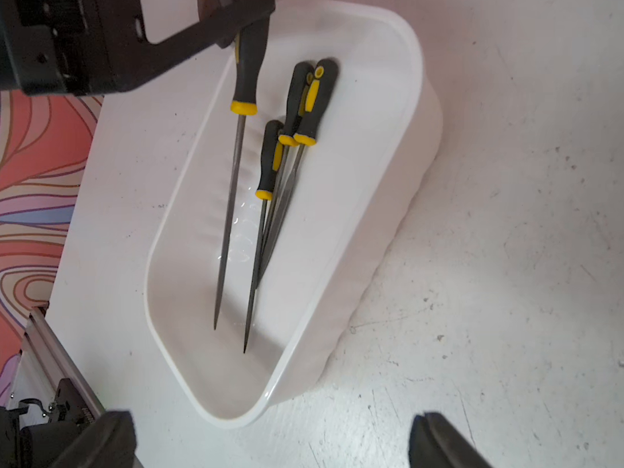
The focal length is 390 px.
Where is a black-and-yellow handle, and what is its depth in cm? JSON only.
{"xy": [271, 148], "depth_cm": 32.4}
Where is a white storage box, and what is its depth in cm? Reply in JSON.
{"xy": [379, 183], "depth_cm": 19.5}
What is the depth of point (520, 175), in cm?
20.9
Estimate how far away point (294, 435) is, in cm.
26.9
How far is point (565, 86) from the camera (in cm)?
20.4
